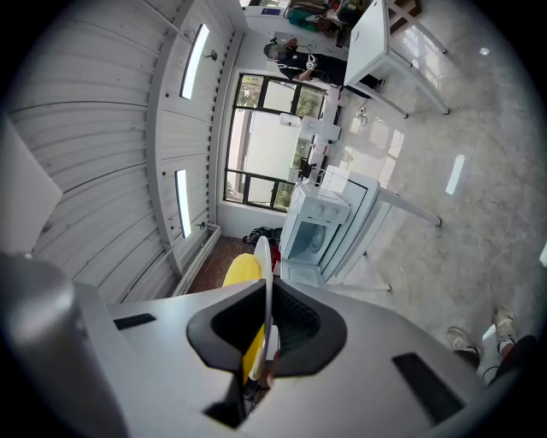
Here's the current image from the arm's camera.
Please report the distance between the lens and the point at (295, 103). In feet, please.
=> 8.7 feet
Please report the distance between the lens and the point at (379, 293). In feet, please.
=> 2.9 feet
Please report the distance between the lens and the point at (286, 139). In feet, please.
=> 10.1 feet
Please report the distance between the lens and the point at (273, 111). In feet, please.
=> 8.9 feet
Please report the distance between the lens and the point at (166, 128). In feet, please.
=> 4.5 feet
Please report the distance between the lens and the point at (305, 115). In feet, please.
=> 9.2 feet
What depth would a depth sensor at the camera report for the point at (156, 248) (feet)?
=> 5.8 feet
